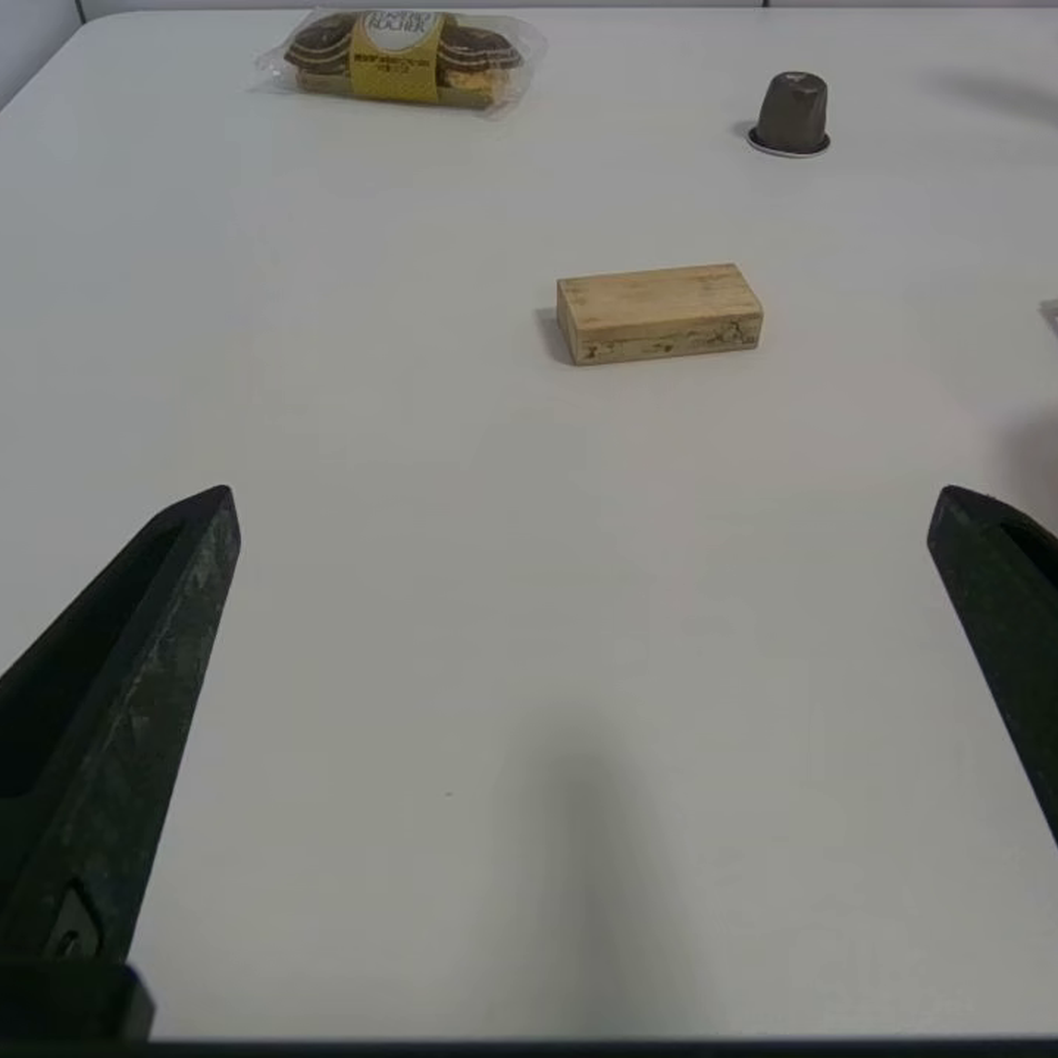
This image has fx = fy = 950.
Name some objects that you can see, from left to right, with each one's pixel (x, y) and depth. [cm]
packaged cookies: [416, 56], 42.9 cm
wooden block: [612, 318], 28.9 cm

